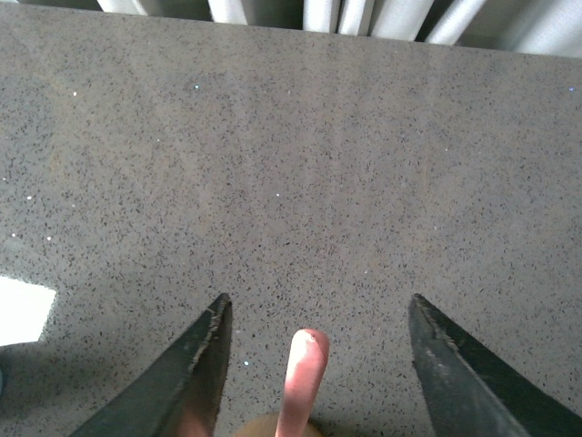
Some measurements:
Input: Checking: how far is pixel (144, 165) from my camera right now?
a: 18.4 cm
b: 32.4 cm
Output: b: 32.4 cm
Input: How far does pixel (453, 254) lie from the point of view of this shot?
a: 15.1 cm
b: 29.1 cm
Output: b: 29.1 cm
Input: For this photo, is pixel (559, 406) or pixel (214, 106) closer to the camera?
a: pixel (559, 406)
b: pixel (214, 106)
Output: a: pixel (559, 406)
